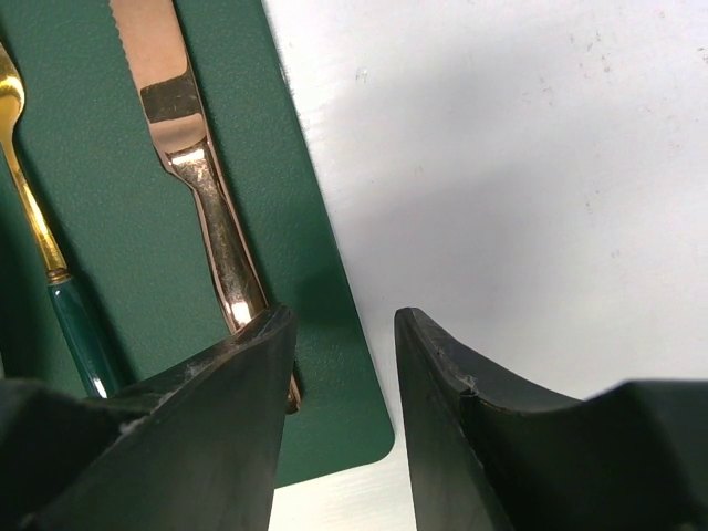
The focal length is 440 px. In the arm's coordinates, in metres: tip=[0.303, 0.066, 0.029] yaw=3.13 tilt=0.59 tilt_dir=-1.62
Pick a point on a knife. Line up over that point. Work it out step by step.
Knife: at (148, 22)
Spot straight below the gripper: (343, 299)
Gap right in the picture ≈ -0.061 m
Gap up in the picture ≈ 0.094 m
Picture right, in the arm's axes = (cos(yaw), sin(yaw)) = (cos(3.13), sin(3.13)) = (-1.000, 0.012)
Picture up, in the arm's axes = (-sin(yaw), cos(yaw)) = (-0.012, -1.000)
Move = gap right × picture right + gap up × picture up = -0.061 × (-1.000, 0.012) + 0.094 × (-0.012, -1.000) = (0.060, -0.095) m
Target = tip + move = (0.303, 0.066) + (0.060, -0.095) = (0.363, -0.029) m
Distance to move = √(0.060² + (-0.095)²) = 0.112 m
Lined up already (within 0.02 m)? 0.112 ≥ 0.02, so no
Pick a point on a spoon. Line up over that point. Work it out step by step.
Spoon: at (86, 343)
Spot straight below the gripper: (343, 299)
Gap right in the picture ≈ -0.094 m
Gap up in the picture ≈ -0.013 m
Picture right, in the arm's axes = (cos(yaw), sin(yaw)) = (cos(3.13), sin(3.13)) = (-1.000, 0.012)
Picture up, in the arm's axes = (-sin(yaw), cos(yaw)) = (-0.012, -1.000)
Move = gap right × picture right + gap up × picture up = -0.094 × (-1.000, 0.012) + (-0.013) × (-0.012, -1.000) = (0.094, 0.012) m
Target = tip + move = (0.303, 0.066) + (0.094, 0.012) = (0.397, 0.078) m
Distance to move = √(0.094² + 0.012²) = 0.095 m
Lined up already (within 0.02 m)? 0.095 ≥ 0.02, so no
